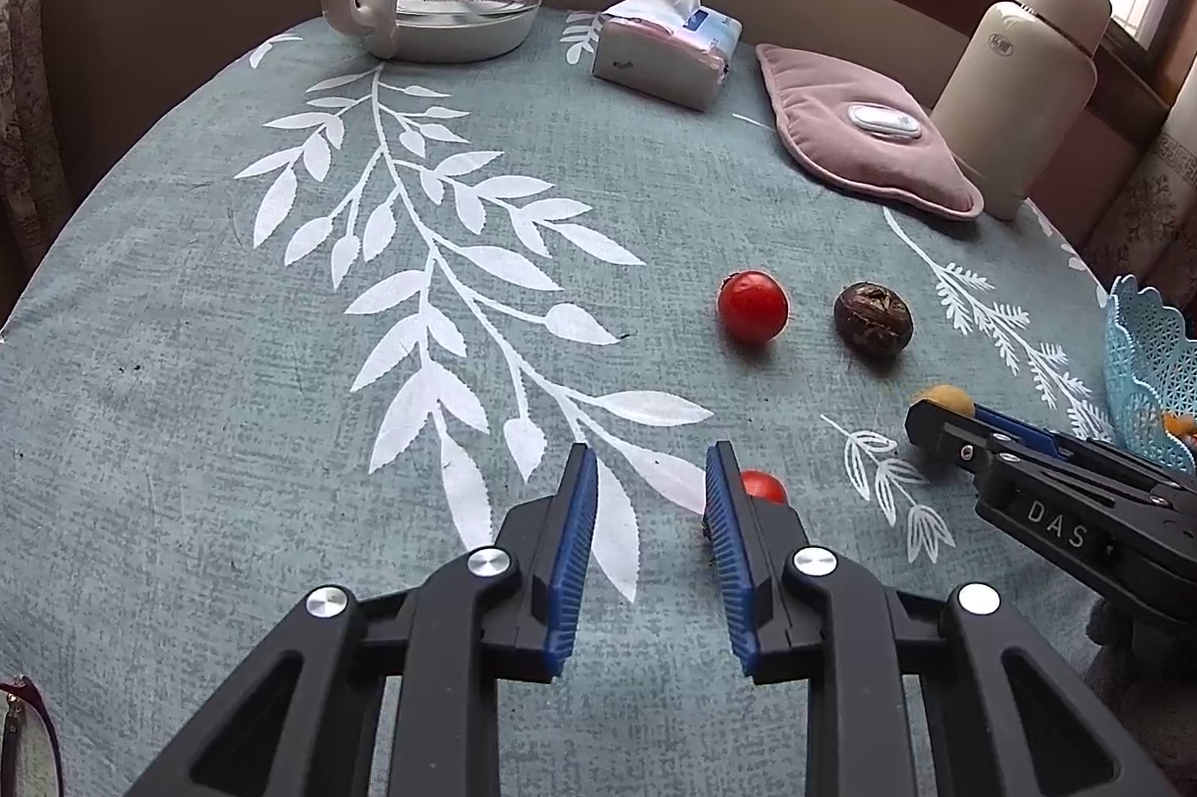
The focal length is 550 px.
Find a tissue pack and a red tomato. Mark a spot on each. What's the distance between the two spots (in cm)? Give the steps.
Tissue pack: at (668, 46), depth ≈ 34.5 cm
Red tomato: at (752, 305), depth ≈ 21.6 cm
Gap in the image plane ≈ 18.7 cm
Depth gap = 34.5 − 21.6 = 12.9 cm
Distance = √(gap in the image plane² + depth gap²) = √(18.7² + 12.9²) = 22.7 cm
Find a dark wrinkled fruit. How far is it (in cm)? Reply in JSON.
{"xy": [869, 313], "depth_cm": 23.3}
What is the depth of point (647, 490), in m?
0.17
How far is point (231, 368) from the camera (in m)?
0.15
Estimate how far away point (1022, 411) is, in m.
0.24
